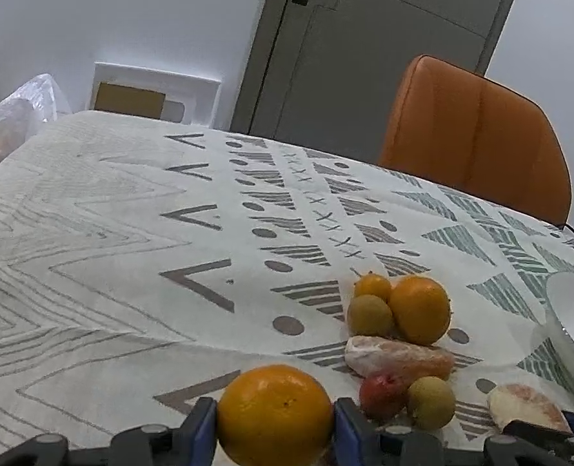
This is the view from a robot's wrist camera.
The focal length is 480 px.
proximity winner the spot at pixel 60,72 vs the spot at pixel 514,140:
spot at pixel 514,140
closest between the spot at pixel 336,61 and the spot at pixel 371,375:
spot at pixel 371,375
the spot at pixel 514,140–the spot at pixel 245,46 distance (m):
1.05
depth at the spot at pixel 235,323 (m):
0.26
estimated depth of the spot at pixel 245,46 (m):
1.62
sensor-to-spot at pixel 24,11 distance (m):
1.41
